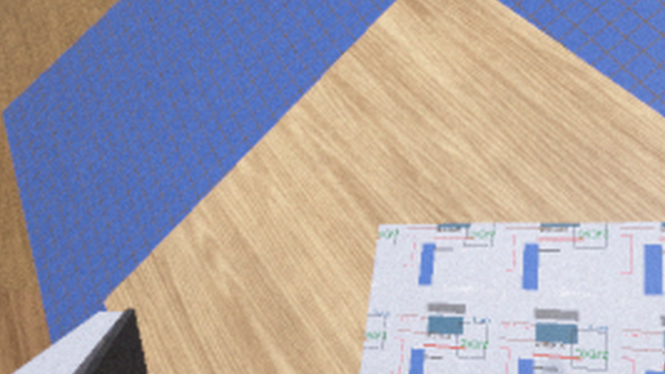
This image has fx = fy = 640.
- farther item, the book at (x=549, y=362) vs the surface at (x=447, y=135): The surface at (x=447, y=135)
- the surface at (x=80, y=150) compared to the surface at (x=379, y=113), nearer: The surface at (x=379, y=113)
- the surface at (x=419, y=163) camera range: 15.6 inches
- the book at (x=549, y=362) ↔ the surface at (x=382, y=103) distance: 8.1 inches
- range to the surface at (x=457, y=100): 15.6 inches
